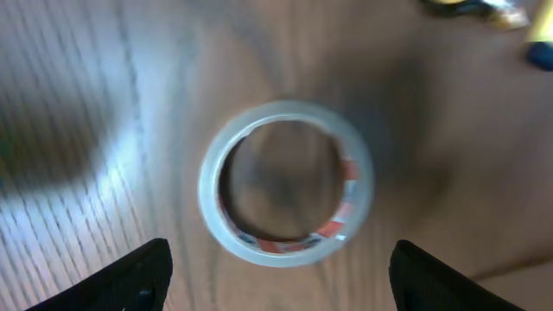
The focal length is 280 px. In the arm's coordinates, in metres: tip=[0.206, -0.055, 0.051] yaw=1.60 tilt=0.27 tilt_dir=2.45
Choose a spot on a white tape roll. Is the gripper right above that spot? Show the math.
White tape roll: at (300, 251)
Going straight down, the gripper lands at: (256, 185)
Error right in the picture ≈ 0.024 m
Error up in the picture ≈ -0.038 m
Picture right, in the arm's axes = (cos(yaw), sin(yaw)) = (cos(1.60), sin(1.60)) = (-0.029, 1.000)
Picture up, in the arm's axes = (-sin(yaw), cos(yaw)) = (-1.000, -0.029)
Move = error right × picture right + error up × picture up = 0.024 × (-0.029, 1.000) + (-0.038) × (-1.000, -0.029) = (0.037, 0.025) m
New position = tip + move = (0.206, -0.055) + (0.037, 0.025) = (0.243, -0.030) m
Distance to move = √(0.037² + 0.025²) = 0.045 m
Lined up (within 0.02 m)? 0.045 ≥ 0.02, so no
